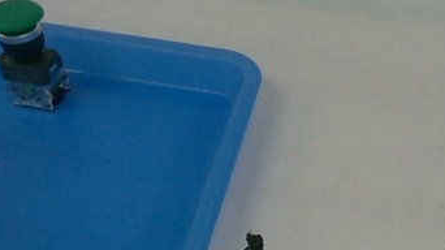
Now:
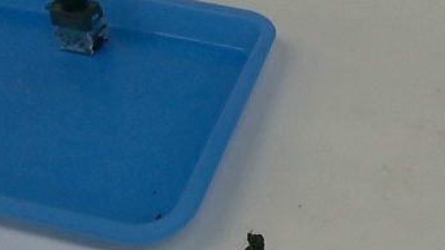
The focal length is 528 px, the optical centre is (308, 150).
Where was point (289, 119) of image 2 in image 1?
[276, 187]
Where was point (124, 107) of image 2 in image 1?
[85, 177]
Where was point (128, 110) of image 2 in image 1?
[89, 181]
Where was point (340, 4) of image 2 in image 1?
[334, 39]
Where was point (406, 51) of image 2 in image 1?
[408, 96]
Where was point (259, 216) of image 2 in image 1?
out of view
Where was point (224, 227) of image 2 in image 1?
out of view
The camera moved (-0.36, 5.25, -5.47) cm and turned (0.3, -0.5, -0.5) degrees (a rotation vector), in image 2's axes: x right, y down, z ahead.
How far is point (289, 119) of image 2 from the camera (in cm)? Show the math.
Same point in image 1: (276, 187)
Lens distortion: small
With the camera's turn undone = (276, 187) rotated by (-0.3, 0.5, 0.5) degrees = (280, 189)
Disparity in y = 189 - 119 = 70 px
Pixels from centre = 189 - 150 = 39 px
Depth = (focal length * move down - pixels from centre * move ahead) / disparity = (528 * 5.25 - 39 * (-5.47)) / 70 = (2772 - (-213.33)) / 70 = 2985.33 / 70 = 42.6 cm
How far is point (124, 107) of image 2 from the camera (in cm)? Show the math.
Same point in image 1: (85, 177)
Lens distortion: small
With the camera's turn undone = (85, 177) rotated by (-0.3, 0.5, 0.5) degrees = (90, 178)
Disparity in y = 178 - 107 = 71 px
Pixels from centre = 178 - 150 = 28 px
Depth = (focal length * move down - pixels from centre * move ahead) / disparity = (528 * 5.25 - 28 * (-5.47)) / 71 = (2772 - (-153.16)) / 71 = 2925.16 / 71 = 41.2 cm
